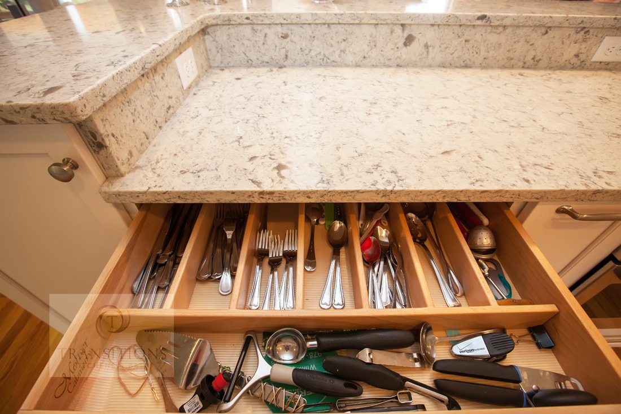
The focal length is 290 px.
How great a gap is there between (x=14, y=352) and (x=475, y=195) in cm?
201

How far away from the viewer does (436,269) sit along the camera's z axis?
760 mm

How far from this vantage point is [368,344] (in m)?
0.58

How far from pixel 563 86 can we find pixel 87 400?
160cm

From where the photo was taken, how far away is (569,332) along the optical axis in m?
0.57

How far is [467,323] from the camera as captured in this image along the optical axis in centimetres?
62

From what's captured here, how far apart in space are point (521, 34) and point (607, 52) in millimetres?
359

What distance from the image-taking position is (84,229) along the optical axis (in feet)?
2.49

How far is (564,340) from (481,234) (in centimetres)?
28

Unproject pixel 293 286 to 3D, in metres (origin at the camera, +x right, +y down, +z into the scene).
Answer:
(-0.04, 0.20, 0.73)

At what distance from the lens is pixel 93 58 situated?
67cm

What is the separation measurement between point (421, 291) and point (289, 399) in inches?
13.7

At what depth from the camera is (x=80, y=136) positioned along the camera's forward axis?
0.58m

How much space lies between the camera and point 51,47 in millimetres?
741

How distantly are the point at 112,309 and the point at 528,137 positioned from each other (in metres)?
1.08

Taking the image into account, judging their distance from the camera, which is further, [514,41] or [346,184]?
[514,41]

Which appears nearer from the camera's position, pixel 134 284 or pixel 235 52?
pixel 134 284

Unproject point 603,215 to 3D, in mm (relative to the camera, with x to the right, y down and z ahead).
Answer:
(704, 20, 690)

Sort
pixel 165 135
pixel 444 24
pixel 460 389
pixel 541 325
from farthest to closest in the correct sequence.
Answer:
1. pixel 444 24
2. pixel 165 135
3. pixel 541 325
4. pixel 460 389

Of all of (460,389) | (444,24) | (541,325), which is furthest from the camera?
(444,24)

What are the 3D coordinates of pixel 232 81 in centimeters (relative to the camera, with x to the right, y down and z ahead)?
(-28, -46, 105)

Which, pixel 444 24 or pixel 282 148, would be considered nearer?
pixel 282 148

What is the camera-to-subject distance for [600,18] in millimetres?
1005
